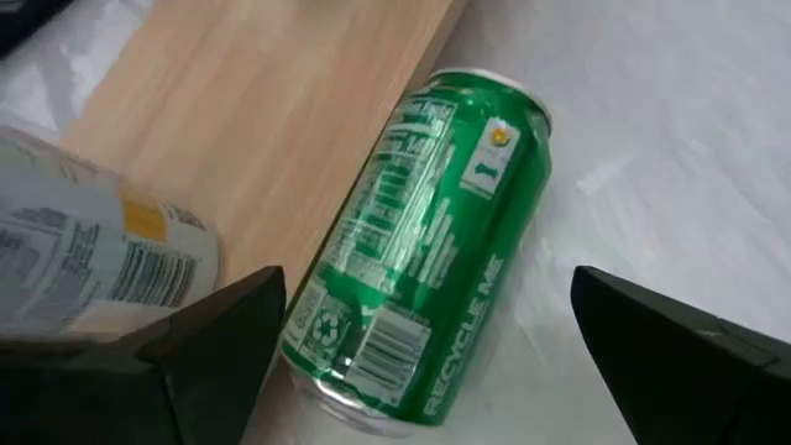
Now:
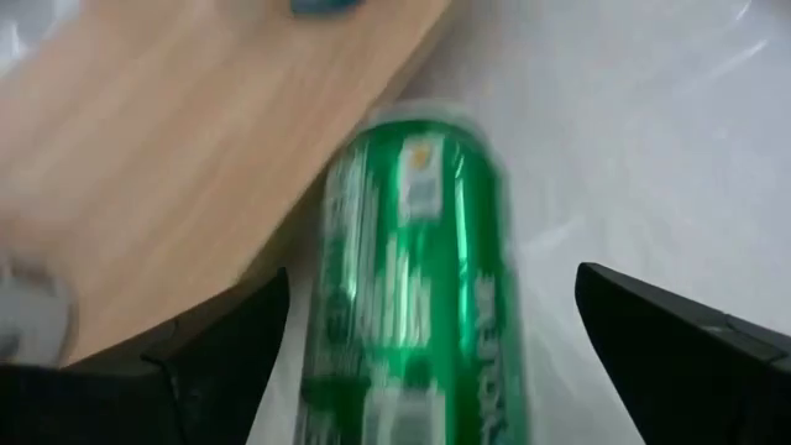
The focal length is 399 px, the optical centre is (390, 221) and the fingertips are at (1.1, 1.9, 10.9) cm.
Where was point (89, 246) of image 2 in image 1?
[218, 193]
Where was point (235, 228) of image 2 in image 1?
[333, 165]
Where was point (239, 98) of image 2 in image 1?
[311, 59]
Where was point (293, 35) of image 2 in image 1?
out of view
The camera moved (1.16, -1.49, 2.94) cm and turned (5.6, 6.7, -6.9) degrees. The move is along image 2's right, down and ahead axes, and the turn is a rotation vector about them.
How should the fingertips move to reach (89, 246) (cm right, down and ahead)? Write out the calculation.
Same point in image 1: (218, 193)
Lens distortion: small
With the camera's turn undone = (218, 193) rotated by (-5.6, -6.7, 6.9) degrees = (163, 207)
Shift in x = 163 − 89 = 74 px
Pixels from centre = 163 − 390 = -227 px
Depth = (focal length × move right − pixels from centre × move ahead) / shift = (399 × 1.16 − (-227) × 2.94) / 74 = (462.84 − (-667.38)) / 74 = 1130.22 / 74 = 15.3 cm
Right of the camera ≈ -11.7 cm
Down from the camera ≈ 1.0 cm
Offset = (right, down, depth) − fingertips = (-11.7, 1.0, 15.3) − (1.1, 1.9, 10.9) = (-12.8, -0.9, 4.4) cm
Between the fingers? no
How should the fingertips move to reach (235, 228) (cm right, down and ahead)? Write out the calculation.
Same point in image 1: (333, 165)
Lens distortion: small
With the camera's turn undone = (333, 165) rotated by (-5.6, -6.7, 6.9) degrees = (290, 194)
Shift in x = 290 − 235 = 55 px
Pixels from centre = 290 − 390 = -100 px
Depth = (focal length × move right − pixels from centre × move ahead) / shift = (399 × 1.16 − (-100) × 2.94) / 55 = (462.84 − (-294)) / 55 = 756.84 / 55 = 13.8 cm
Right of the camera = (x − centre x) × depth / focal length = (235 − 390) × 13.8 / 399 = -5.4 cm
Down from the camera = (y − centre y) × depth / focal length = (228 − 221) × 13.8 / 399 = 0.2 cm
Offset = (right, down, depth) − fingertips = (-5.4, 0.2, 13.8) − (1.1, 1.9, 10.9) = (-6.5, -1.7, 2.9) cm
Between the fingers? no
